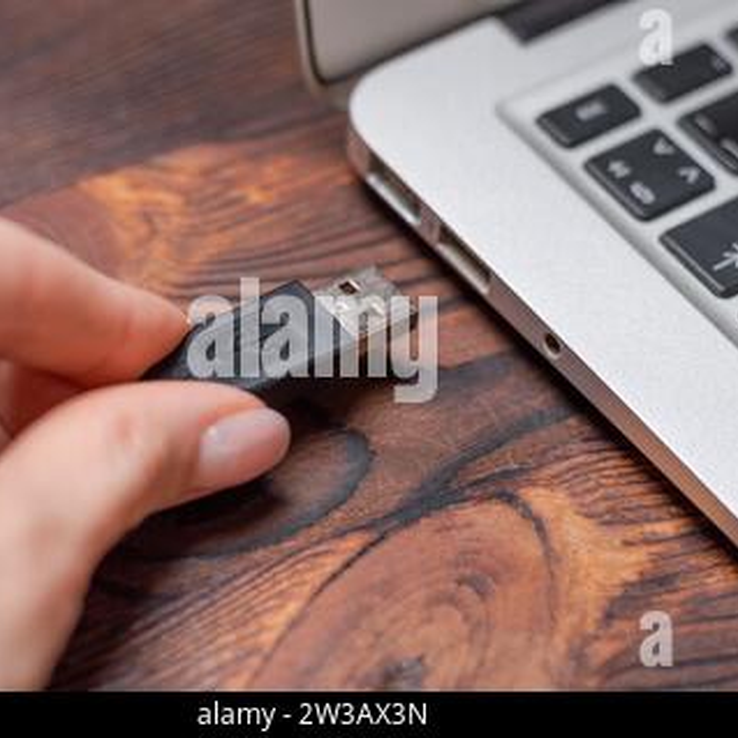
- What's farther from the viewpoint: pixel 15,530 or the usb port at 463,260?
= usb port at 463,260
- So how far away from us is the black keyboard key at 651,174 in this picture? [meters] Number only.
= 0.33
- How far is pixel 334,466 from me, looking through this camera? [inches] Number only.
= 13
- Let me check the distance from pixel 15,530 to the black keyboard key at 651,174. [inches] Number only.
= 5
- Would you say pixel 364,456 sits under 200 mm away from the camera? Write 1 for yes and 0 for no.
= 0
